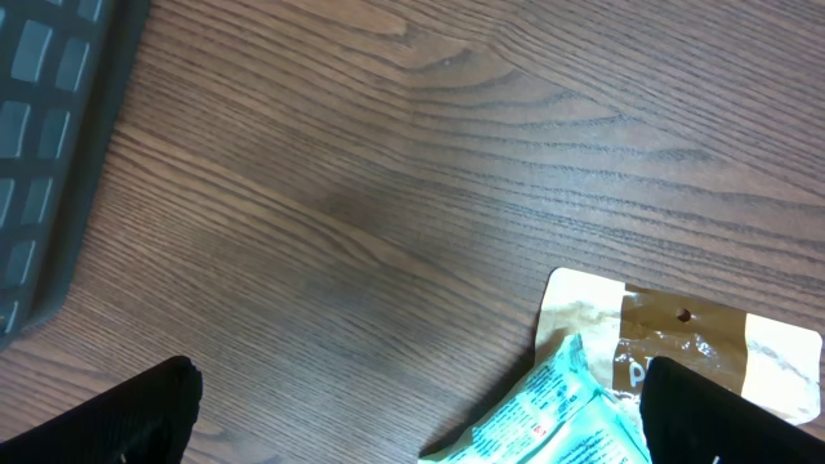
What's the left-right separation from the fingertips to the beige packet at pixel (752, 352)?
7.7 in to the right.
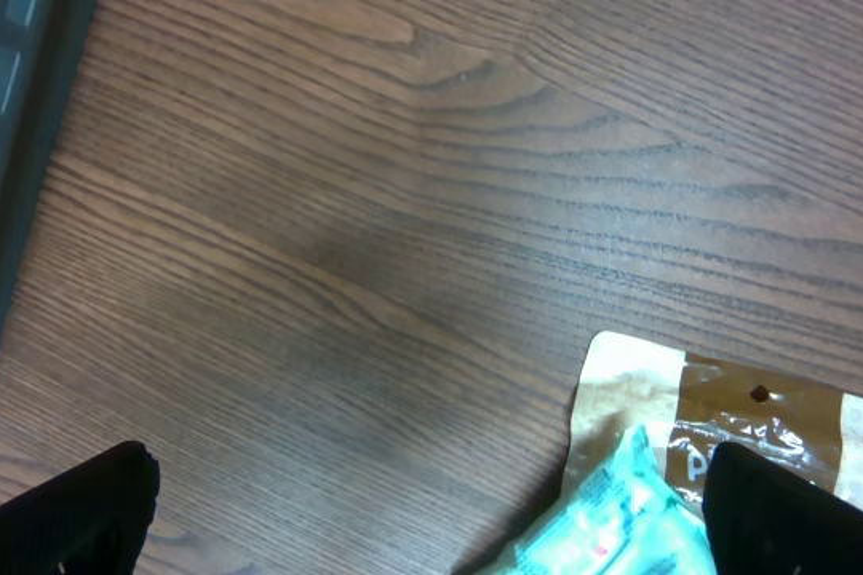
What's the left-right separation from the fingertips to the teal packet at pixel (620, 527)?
3.6 in to the right.
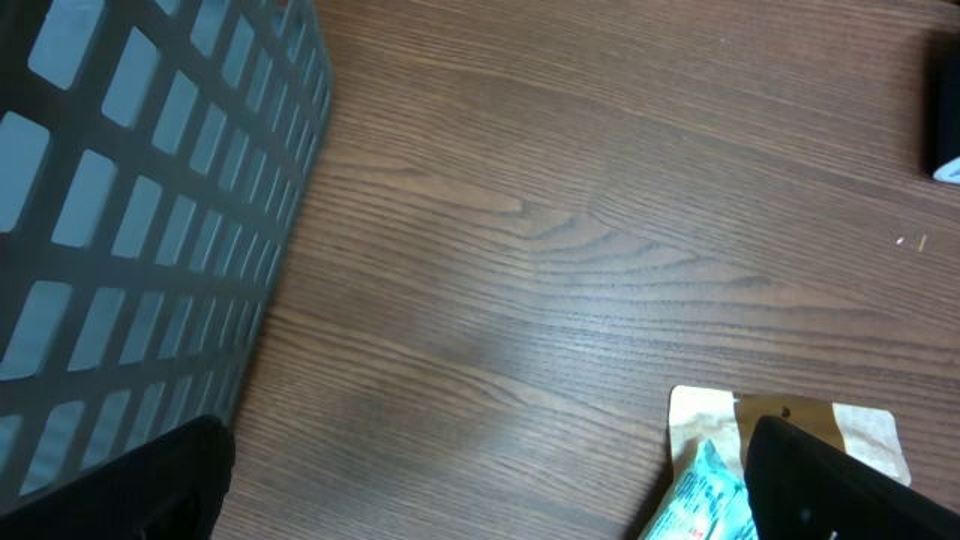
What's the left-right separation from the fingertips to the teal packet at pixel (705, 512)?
5.4 in to the right.
